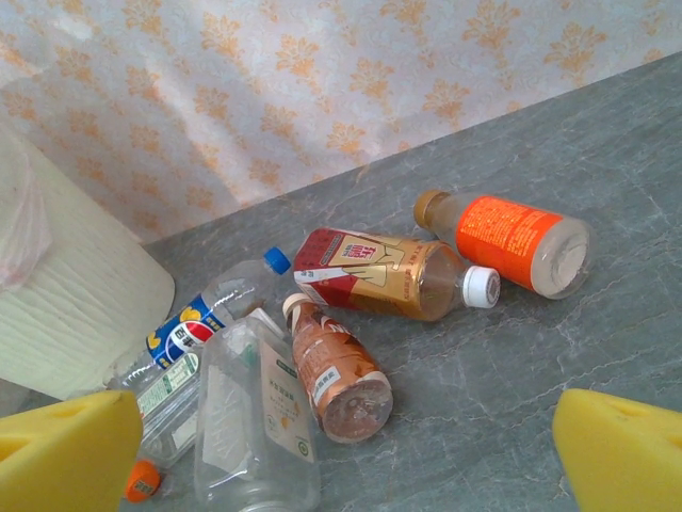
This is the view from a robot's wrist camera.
From the camera's view, does putting your hand on the right side of the red-and-gold bottle located at column 368, row 267 and pushing move the red-and-gold bottle located at column 368, row 267 toward the blue-labelled bottle located at column 184, row 337?
yes
If the blue-labelled bottle located at column 184, row 337 were nudged away from the picture's centre line, which way would it travel, left or right?
left
